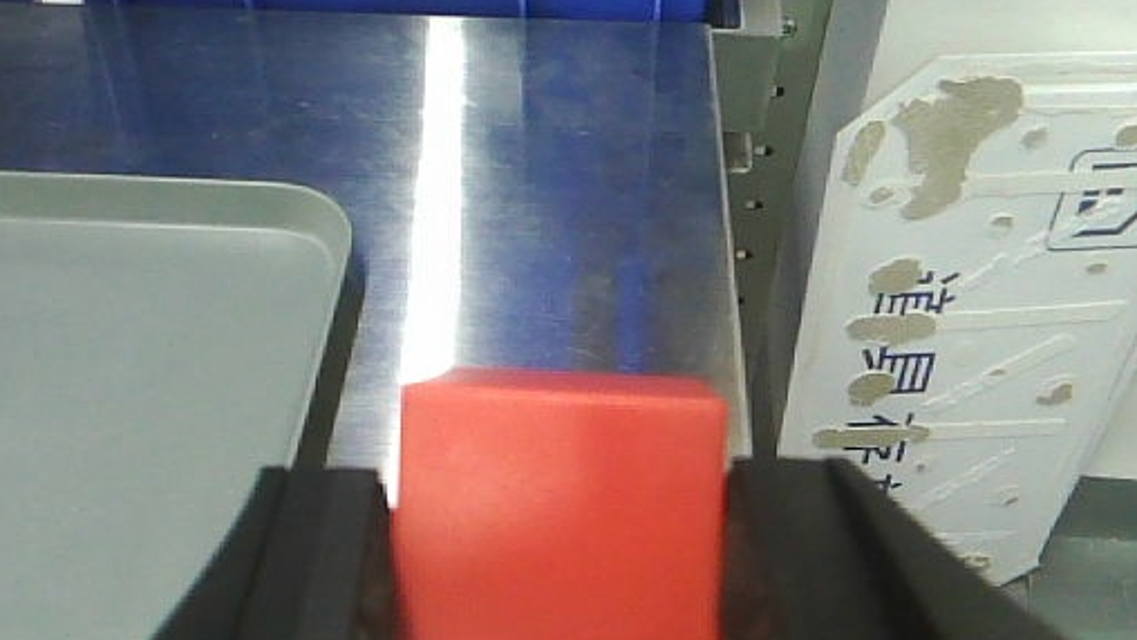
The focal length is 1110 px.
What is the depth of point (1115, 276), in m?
0.924
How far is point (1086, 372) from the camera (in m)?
1.001
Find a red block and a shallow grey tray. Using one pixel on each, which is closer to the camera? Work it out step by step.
Red block: pixel (560, 493), depth ~ 10.7 cm
Shallow grey tray: pixel (77, 359), depth ~ 37.1 cm
Depths: 10.7 < 37.1
Closer: red block
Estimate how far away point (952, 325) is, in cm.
95.2
